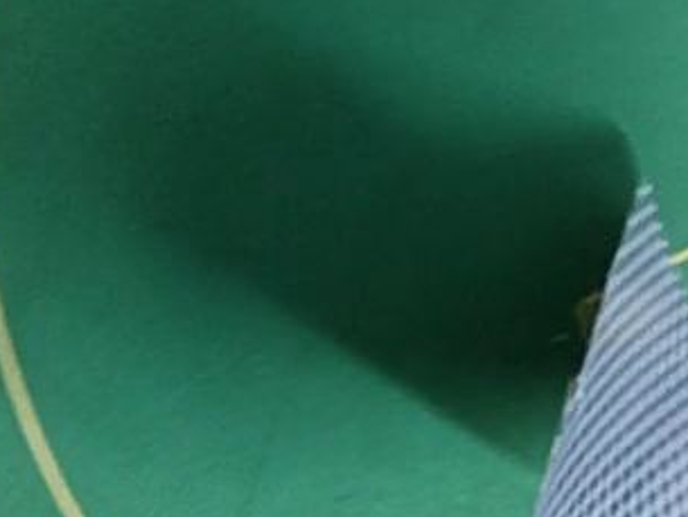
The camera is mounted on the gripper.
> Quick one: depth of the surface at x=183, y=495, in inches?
Estimated at 5.0 in.
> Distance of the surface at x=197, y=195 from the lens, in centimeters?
It's 10.9 cm away.
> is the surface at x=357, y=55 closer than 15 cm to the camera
Yes.
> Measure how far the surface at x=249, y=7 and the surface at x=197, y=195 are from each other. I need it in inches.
Just about 1.1 in.
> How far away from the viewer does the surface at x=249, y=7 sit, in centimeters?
Depth: 10.0 cm.
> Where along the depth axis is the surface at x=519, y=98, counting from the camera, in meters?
It's about 0.109 m away.
